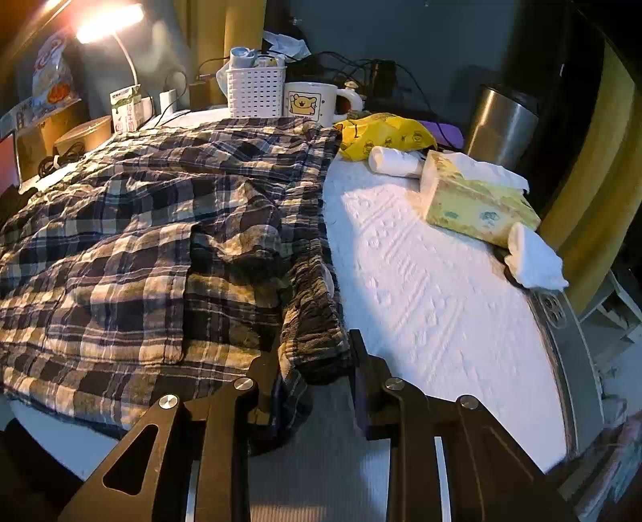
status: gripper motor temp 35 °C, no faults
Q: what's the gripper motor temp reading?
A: The gripper motor temp is 35 °C.
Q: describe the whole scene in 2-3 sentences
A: A dark and white plaid garment or cloth is spread over the left side of a table with a white textured cover. Along the back are a lit lamp, a white basket, a mug with a bear on it, a yellow packet, a tissue box and a metallic cylindrical bin. The black gripper jaws come in from the bottom of the frame.
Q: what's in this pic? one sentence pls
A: A black two-jaw gripper is over a table with a white cover, next to a dark plaid shirt or cloth and some household clutter.
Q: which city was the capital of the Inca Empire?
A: Cusco
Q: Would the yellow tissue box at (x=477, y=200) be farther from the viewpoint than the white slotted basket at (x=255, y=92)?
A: No
